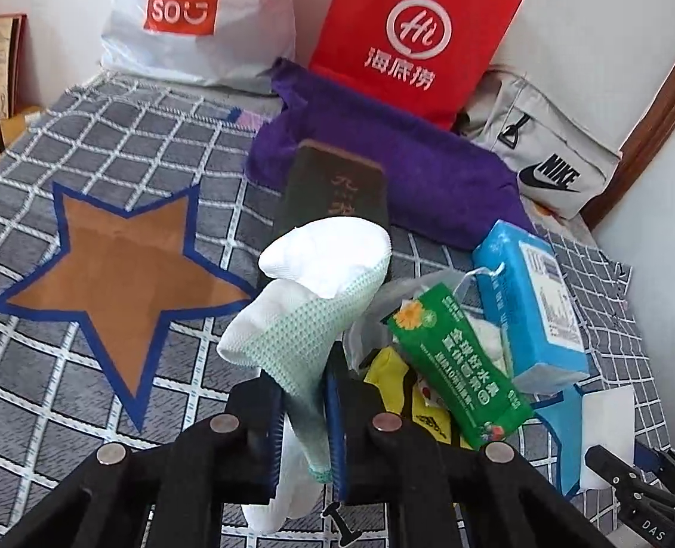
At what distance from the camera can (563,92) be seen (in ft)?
1.816

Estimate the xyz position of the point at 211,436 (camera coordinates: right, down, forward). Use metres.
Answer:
(-0.026, 0.035, 0.069)

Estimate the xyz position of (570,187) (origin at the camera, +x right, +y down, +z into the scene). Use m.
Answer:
(0.417, -0.146, 0.541)

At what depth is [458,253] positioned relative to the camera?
1.256ft

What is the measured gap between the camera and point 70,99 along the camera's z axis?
0.943 feet

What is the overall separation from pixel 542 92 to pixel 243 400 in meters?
0.592

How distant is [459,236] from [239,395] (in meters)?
0.326

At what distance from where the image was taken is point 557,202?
567 mm

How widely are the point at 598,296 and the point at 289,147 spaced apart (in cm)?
52.7

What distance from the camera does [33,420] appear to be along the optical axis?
141mm

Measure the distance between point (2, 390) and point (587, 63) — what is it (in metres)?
0.907

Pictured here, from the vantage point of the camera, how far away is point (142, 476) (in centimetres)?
6.1

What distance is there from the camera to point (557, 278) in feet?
1.081

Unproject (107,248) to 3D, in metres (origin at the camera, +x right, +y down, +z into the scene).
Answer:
(-0.163, -0.017, 0.224)

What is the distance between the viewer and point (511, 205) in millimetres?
453

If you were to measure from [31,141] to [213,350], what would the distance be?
27.1 centimetres

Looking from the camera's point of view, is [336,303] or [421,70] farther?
[421,70]

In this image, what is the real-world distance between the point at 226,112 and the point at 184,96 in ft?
0.184

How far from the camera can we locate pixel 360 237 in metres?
0.155

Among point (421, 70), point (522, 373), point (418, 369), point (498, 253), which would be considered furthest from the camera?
point (421, 70)

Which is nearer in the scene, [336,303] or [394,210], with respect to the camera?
[336,303]

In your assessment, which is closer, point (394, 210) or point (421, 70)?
point (394, 210)

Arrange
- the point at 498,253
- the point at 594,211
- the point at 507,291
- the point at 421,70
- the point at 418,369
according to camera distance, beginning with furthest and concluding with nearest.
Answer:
the point at 594,211
the point at 421,70
the point at 498,253
the point at 507,291
the point at 418,369
